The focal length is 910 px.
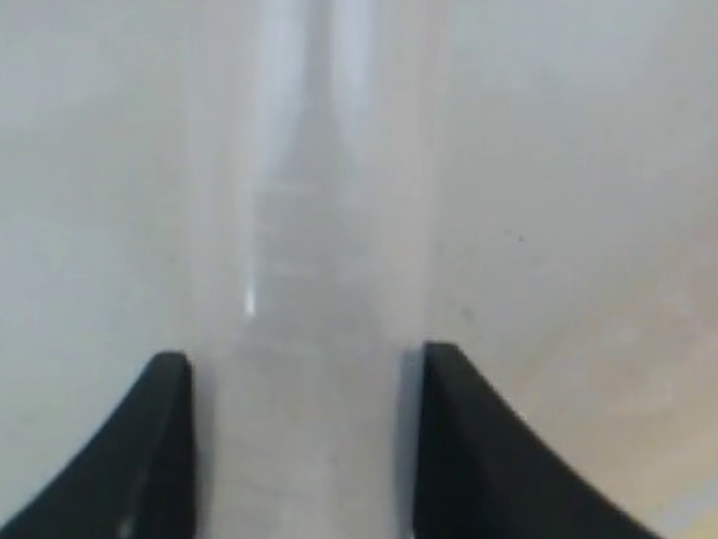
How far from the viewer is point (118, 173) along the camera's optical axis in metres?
0.13

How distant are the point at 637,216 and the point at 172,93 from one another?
0.235ft

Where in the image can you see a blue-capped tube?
[307,140]

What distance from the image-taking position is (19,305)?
0.14 m

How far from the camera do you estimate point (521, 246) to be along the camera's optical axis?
0.465 ft

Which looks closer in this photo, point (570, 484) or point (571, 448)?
point (570, 484)

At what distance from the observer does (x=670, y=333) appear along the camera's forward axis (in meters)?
0.15

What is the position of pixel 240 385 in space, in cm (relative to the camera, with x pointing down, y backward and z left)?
(1.3, -10.5, 1.3)

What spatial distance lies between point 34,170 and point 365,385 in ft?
0.20

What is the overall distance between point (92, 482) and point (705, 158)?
9.9 cm

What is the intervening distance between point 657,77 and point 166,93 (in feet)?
0.23

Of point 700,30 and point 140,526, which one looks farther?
point 700,30

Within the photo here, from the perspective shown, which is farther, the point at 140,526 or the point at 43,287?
the point at 43,287

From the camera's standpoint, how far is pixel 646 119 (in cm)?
13.5

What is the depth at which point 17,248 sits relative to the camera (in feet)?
0.44

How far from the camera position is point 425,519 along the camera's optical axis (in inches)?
3.19

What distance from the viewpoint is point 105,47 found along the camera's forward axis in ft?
0.41

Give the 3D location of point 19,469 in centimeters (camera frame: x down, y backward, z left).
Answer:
(3.2, -15.1, 5.5)
